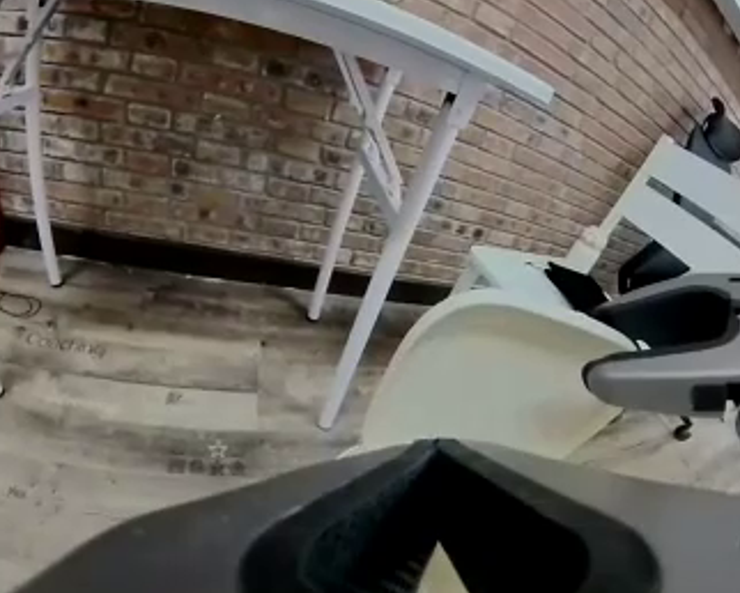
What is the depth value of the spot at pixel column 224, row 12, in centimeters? 25.2
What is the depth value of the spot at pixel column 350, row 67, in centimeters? 38.1
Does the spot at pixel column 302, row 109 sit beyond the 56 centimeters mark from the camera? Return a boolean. True
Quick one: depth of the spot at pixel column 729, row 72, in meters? 0.733
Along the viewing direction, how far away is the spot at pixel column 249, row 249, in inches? 38.5
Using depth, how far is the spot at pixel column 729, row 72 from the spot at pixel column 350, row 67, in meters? 1.554
